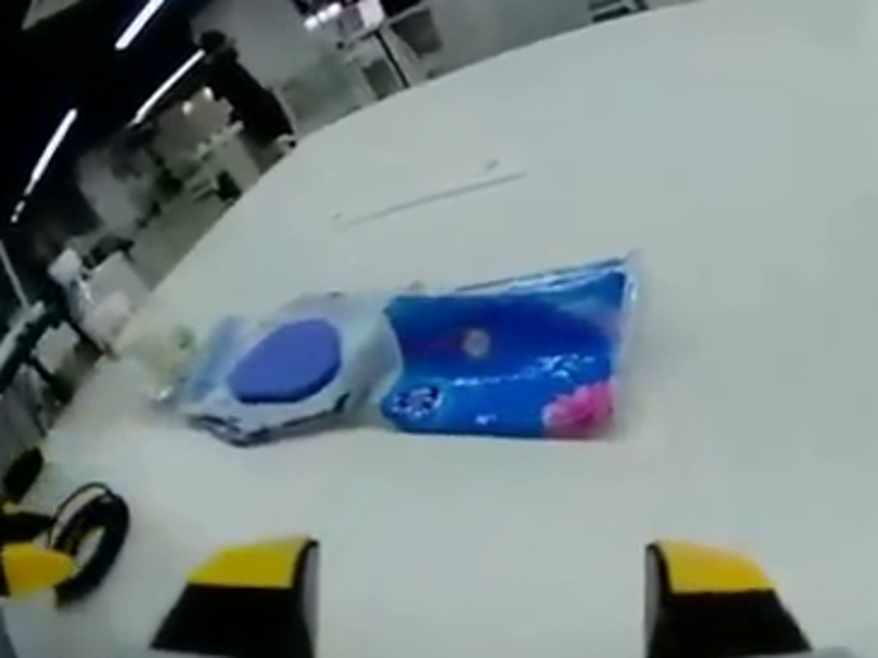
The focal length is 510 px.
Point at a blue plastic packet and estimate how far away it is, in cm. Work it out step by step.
Pixel: (499, 359)
Endpoints: (400, 292), (417, 432)
Size in the image = sqrt((417 - 400)^2 + (432 - 292)^2) = 141 px
Physical size: about 7.4 cm
Distance from the camera = focal length * physical size / size in the image = 510 * 7.4 / 141 = 26.8 cm
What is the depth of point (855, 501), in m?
0.133
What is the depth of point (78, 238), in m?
4.125
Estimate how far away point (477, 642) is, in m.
0.162
